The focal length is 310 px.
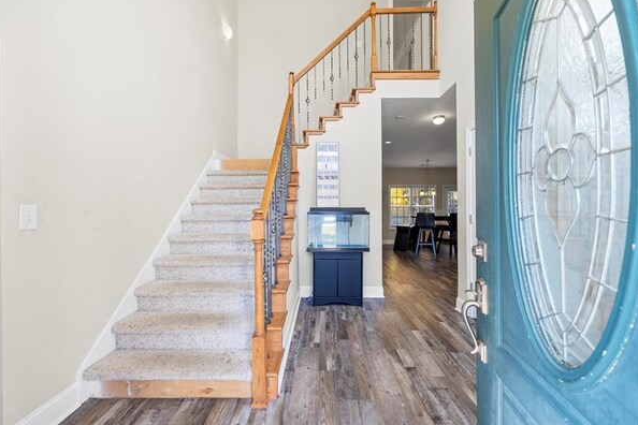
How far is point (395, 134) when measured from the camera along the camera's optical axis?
19.3ft

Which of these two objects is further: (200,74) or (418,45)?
(418,45)

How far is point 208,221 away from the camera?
10.4ft

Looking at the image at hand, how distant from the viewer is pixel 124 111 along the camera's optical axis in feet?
7.73

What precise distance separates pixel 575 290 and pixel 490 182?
0.37 metres

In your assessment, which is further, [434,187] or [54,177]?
[434,187]

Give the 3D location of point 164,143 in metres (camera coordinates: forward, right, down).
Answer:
(2.96, -1.51, -0.68)

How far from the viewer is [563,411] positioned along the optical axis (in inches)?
24.0

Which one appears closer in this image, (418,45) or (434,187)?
(418,45)

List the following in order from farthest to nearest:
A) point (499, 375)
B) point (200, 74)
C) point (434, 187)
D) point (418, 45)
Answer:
point (434, 187)
point (418, 45)
point (200, 74)
point (499, 375)

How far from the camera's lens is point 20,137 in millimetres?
1507

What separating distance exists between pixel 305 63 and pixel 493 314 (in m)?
5.31

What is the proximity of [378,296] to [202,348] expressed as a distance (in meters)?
2.38

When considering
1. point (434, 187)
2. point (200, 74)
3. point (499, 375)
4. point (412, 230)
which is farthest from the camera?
point (434, 187)

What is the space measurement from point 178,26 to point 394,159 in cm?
677

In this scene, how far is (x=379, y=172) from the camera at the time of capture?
12.7ft

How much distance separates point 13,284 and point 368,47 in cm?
558

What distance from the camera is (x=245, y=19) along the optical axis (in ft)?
17.2

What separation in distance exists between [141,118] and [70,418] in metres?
2.15

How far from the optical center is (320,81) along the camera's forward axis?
5.27 m

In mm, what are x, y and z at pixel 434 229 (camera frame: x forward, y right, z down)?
(8177, 3068, 437)

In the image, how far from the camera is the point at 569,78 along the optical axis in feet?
2.10

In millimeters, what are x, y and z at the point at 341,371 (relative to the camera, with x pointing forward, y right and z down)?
(2197, 155, 1133)
